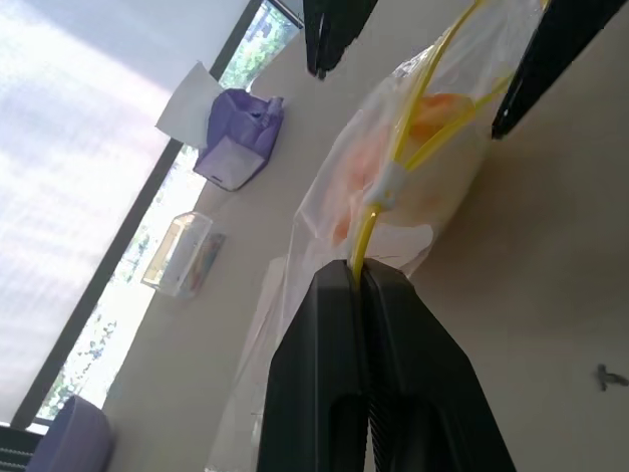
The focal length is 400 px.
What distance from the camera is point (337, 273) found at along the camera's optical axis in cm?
8.5

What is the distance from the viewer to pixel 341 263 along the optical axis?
0.302 feet

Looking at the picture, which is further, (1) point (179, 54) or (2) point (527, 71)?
(1) point (179, 54)

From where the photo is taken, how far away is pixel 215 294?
425mm

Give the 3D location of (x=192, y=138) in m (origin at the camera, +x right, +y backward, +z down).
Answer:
(-0.152, -0.494, -0.121)

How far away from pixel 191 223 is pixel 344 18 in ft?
1.422

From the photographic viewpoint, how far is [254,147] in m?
0.485

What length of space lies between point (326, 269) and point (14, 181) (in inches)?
33.67

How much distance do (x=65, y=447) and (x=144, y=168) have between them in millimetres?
588

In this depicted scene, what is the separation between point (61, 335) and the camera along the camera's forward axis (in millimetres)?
748

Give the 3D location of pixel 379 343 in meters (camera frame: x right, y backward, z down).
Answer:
(0.011, -0.069, 0.019)

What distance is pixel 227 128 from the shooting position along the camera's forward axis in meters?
0.475

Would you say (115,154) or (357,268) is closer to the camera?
(357,268)

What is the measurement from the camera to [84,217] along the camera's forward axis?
0.786 meters

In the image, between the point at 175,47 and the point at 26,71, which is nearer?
the point at 26,71

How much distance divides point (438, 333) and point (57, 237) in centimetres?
86.3

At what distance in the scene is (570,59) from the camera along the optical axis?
94 mm

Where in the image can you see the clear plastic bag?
(395, 198)
